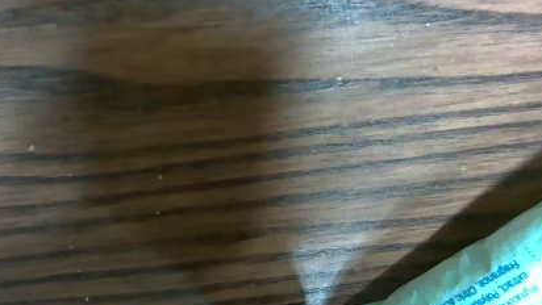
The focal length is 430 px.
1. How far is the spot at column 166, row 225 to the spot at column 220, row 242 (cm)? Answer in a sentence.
The distance is about 1.2cm.
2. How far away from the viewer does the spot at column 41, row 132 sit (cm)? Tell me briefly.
7.8cm or so.
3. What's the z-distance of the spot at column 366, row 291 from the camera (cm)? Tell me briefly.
About 9.5cm from the camera.
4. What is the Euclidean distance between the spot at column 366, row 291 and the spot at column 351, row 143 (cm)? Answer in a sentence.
I'd say 3.5cm.
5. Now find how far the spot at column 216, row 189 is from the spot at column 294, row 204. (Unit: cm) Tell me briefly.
Just about 1.6cm.
